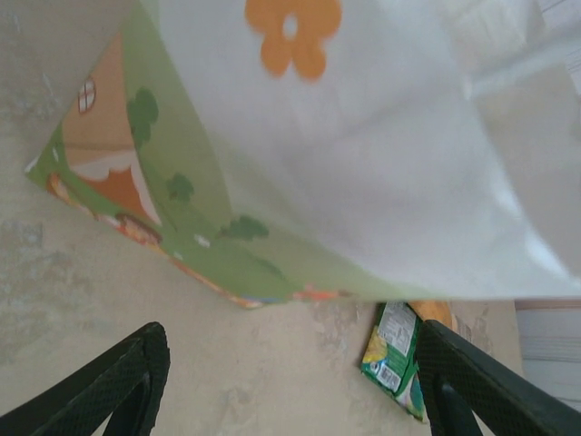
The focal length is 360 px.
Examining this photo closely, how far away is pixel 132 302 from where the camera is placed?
270 mm

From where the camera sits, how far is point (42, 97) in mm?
260

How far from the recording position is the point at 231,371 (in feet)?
1.016

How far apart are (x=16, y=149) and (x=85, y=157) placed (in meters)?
0.106

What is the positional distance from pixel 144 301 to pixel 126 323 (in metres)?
0.021

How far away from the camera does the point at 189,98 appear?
0.117 m

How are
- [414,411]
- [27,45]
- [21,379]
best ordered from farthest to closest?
[414,411], [27,45], [21,379]

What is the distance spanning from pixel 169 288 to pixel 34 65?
0.197 metres

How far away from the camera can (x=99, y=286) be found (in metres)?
0.257

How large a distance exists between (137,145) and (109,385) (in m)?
0.107

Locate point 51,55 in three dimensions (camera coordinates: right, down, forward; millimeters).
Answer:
(-182, -124, 271)

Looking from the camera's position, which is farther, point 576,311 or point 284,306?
point 576,311

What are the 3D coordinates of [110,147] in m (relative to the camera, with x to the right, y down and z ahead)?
(-0.082, -0.032, 0.163)

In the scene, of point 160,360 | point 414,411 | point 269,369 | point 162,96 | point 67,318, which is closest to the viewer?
point 160,360

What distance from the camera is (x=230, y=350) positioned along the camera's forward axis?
12.33 inches

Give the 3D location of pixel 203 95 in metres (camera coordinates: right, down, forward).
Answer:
(-0.027, -0.039, 0.114)

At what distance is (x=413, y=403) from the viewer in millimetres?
432

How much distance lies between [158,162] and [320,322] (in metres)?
0.295

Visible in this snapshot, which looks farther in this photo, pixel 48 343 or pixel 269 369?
pixel 269 369

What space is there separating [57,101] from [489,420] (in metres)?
0.318

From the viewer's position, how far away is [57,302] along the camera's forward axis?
23.8 centimetres

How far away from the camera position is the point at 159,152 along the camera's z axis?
144mm

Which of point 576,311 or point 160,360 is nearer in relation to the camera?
point 160,360
